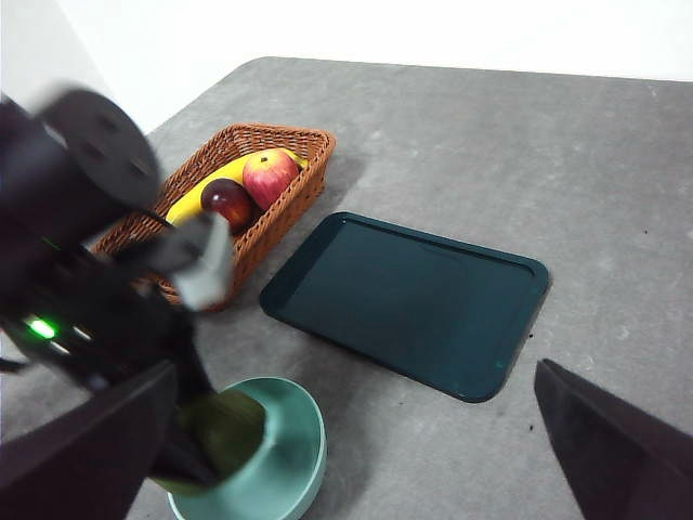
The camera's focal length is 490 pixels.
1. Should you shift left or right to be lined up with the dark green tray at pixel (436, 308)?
That's right.
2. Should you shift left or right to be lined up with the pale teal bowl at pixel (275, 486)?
That's left.
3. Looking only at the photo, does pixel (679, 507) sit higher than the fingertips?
No.
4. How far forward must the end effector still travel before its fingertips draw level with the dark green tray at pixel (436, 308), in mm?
Around 321 millimetres forward.
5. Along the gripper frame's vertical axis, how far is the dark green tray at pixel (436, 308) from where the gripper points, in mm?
It's 145 millimetres down in the gripper's frame.
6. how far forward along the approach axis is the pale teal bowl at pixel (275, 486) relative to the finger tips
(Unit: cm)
Roughly 18.7 centimetres.
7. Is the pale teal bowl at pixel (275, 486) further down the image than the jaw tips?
Yes.
